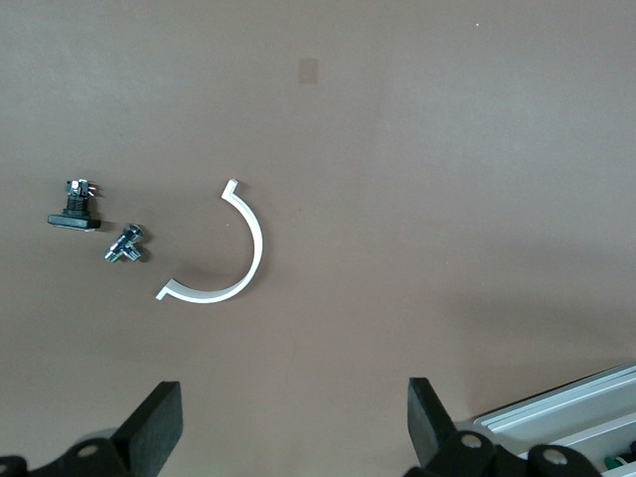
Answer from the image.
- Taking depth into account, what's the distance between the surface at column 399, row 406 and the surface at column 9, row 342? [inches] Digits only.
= 23.3
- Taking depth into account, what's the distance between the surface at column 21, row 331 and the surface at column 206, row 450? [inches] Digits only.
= 13.0
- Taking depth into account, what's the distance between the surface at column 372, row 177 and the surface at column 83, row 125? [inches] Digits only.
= 15.0
